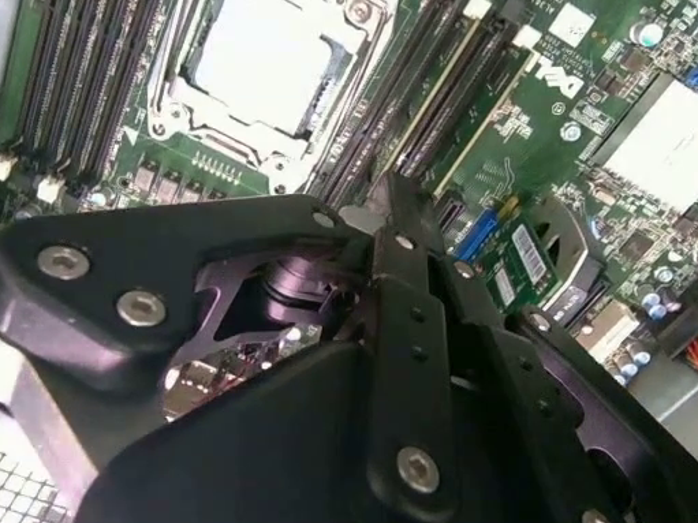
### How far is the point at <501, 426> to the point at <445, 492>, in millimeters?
23 millimeters

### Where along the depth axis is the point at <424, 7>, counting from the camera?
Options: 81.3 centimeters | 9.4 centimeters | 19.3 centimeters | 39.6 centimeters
19.3 centimeters

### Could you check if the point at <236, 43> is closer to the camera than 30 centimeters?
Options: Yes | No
Yes

